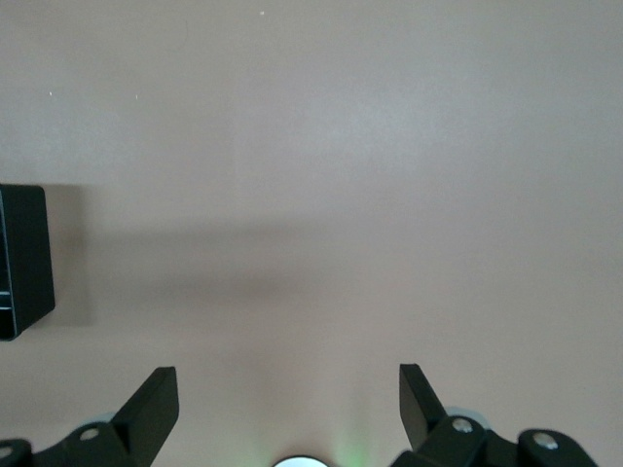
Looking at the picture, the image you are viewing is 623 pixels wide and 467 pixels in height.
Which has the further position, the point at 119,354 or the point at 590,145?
the point at 119,354

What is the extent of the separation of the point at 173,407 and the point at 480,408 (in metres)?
0.71

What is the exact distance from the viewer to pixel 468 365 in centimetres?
68.2

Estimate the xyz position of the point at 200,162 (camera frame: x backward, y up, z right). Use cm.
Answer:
(-62.7, 12.0, -19.0)

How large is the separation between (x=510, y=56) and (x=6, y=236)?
2.655 ft

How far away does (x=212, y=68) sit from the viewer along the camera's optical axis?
0.60 meters

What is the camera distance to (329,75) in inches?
23.60

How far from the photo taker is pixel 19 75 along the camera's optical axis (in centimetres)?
60.7

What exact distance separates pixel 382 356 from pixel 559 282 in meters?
0.34

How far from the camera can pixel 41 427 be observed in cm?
71.9

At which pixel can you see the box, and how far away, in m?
(24,258), 0.580 m

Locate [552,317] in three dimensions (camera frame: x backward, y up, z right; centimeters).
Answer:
(-66.3, -14.7, 42.4)

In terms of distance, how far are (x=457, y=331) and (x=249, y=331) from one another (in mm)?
372

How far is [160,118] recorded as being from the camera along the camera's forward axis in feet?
2.02

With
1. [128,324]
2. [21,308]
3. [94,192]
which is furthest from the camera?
[128,324]

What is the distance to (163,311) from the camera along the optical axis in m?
0.67

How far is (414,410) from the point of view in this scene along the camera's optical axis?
0.13 metres

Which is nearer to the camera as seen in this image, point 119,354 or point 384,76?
point 384,76
